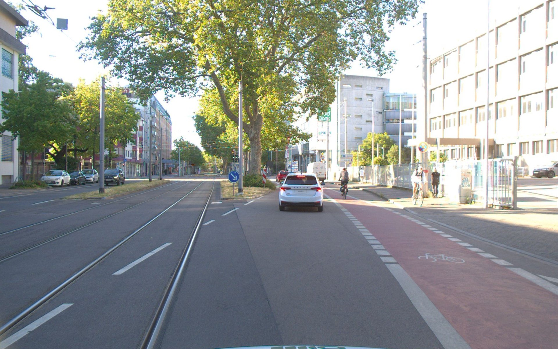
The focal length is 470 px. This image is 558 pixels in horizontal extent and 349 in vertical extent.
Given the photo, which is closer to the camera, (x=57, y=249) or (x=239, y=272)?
(x=239, y=272)

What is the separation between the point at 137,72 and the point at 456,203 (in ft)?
82.1

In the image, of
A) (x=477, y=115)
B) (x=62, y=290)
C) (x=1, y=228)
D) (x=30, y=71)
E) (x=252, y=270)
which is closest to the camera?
(x=62, y=290)

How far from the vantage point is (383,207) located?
832 inches

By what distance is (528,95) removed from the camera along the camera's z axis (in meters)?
56.5

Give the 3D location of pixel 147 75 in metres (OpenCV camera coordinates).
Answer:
(-10.01, -6.75, 34.60)

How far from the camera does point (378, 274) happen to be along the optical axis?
7.13m

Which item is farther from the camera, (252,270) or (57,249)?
(57,249)

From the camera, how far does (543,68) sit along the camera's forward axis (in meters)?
52.0

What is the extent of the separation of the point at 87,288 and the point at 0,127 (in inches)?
1672

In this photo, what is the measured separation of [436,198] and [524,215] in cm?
896

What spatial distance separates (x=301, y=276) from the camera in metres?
6.98

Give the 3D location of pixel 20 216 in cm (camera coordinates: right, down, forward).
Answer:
(-868, 142, 1549)

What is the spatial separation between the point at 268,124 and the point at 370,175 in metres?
15.4

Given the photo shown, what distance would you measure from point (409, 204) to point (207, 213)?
1010 centimetres

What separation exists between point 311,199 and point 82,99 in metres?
52.1

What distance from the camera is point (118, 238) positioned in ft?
34.8

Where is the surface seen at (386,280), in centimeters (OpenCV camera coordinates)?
(147, 150, 675)

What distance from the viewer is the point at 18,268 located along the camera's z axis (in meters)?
7.27

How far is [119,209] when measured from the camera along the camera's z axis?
714 inches

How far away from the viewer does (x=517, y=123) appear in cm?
5658

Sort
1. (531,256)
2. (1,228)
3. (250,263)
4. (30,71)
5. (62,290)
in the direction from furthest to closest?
1. (30,71)
2. (1,228)
3. (531,256)
4. (250,263)
5. (62,290)

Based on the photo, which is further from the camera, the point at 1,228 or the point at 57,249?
the point at 1,228
